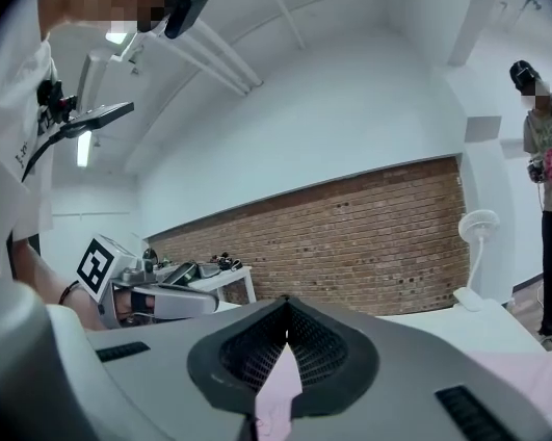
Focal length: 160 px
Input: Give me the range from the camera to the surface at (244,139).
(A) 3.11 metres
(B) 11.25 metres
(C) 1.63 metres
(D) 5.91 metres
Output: C
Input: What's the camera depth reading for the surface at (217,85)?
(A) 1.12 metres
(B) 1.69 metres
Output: B
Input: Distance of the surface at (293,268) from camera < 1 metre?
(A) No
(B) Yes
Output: A
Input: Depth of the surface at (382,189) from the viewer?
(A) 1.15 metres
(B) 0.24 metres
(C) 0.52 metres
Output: A
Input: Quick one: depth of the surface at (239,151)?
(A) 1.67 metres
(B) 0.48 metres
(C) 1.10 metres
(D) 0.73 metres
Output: A
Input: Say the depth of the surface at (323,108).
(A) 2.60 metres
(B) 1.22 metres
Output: B
